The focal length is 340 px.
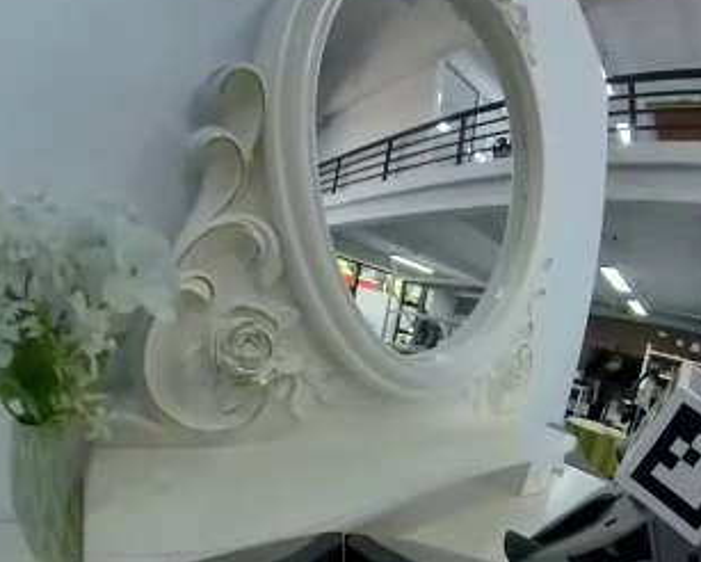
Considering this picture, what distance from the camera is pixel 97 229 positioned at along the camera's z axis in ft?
0.50

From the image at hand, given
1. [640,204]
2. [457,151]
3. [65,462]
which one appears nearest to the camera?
[65,462]

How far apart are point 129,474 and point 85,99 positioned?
30.0 cm

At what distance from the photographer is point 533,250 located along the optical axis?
1.911ft

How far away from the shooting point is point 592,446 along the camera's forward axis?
249.8 cm

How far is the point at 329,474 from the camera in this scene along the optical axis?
0.27 m

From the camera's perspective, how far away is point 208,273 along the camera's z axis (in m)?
0.27

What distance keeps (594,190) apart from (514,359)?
2.431ft

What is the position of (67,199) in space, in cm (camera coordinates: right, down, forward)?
(-22.3, -7.7, 23.7)

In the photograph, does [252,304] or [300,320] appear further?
[300,320]

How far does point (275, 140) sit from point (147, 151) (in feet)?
0.36

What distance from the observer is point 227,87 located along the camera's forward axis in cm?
26.8

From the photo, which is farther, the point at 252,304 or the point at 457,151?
the point at 457,151

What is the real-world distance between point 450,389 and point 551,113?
1.866 feet

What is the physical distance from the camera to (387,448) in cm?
35.3

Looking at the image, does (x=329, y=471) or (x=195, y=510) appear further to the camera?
(x=329, y=471)

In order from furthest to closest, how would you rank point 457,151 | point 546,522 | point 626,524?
point 457,151 > point 546,522 > point 626,524

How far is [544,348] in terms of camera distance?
0.69 meters

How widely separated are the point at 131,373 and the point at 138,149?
18.7cm

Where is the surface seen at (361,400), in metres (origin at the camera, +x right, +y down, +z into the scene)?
(0.014, 0.136, 0.377)

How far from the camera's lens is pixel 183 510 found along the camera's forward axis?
0.18 meters

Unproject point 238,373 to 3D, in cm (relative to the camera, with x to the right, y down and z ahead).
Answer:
(-9.3, 7.4, 26.8)

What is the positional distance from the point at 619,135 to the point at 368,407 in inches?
150.98
